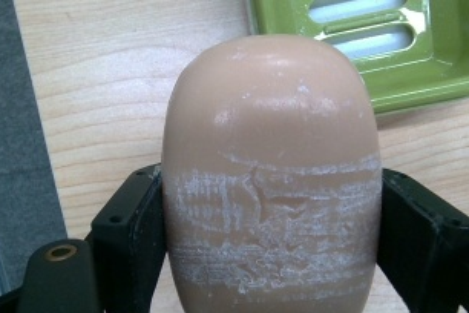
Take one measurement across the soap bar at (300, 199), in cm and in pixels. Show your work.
Physical span ≈ 5.1 cm
Edge pixels: (164, 199), (379, 199)
Span in pixels = 379 − 164 = 215 px
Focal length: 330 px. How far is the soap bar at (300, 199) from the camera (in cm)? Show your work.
Distance from the camera = focal length × physical span ÷ span in pixels = 330 × 5.1 ÷ 215 = 7.8 cm
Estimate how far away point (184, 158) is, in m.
0.075
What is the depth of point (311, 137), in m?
0.072
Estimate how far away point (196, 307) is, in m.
0.082
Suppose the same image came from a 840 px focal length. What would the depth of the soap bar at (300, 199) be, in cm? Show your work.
Distance from the camera = focal length × physical span ÷ span in pixels = 840 × 5.1 ÷ 215 = 19.9 cm
